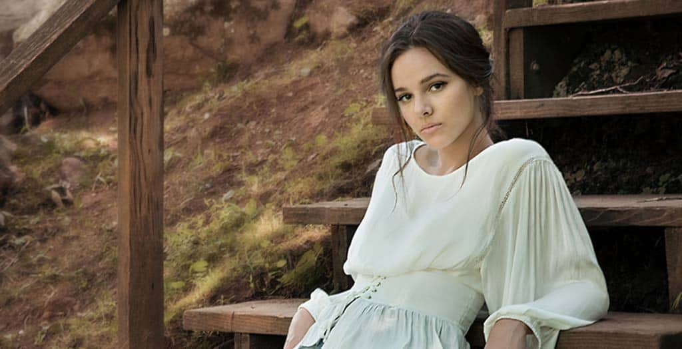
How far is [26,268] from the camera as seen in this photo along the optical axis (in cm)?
440

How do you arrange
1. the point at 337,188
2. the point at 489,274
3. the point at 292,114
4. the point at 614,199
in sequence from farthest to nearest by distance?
the point at 292,114, the point at 337,188, the point at 614,199, the point at 489,274

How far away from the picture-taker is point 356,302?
237cm

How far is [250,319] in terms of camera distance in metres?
2.78

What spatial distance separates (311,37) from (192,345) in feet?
7.73

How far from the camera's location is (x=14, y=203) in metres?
4.84

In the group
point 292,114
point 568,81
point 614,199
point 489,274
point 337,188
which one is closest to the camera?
point 489,274

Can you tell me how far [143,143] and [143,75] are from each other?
22 centimetres

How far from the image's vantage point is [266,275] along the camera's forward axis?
367 centimetres

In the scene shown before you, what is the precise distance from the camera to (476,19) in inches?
186

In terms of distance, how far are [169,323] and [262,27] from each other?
90.3 inches

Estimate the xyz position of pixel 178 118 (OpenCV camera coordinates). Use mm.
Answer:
(-884, -305, 5191)

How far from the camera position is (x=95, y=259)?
172 inches

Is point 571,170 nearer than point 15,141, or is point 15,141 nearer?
point 571,170

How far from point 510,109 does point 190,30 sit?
2.98 m

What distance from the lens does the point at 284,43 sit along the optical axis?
540 centimetres

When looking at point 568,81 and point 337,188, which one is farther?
point 337,188

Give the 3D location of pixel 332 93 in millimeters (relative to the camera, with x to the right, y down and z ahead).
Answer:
(-45, -402, 4746)

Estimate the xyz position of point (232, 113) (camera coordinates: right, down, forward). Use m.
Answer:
(-0.57, -0.32, 4.99)

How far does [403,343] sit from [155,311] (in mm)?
1143

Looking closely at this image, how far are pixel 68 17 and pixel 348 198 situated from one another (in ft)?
4.82

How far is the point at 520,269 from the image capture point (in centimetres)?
219

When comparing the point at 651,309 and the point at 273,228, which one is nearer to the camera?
the point at 651,309
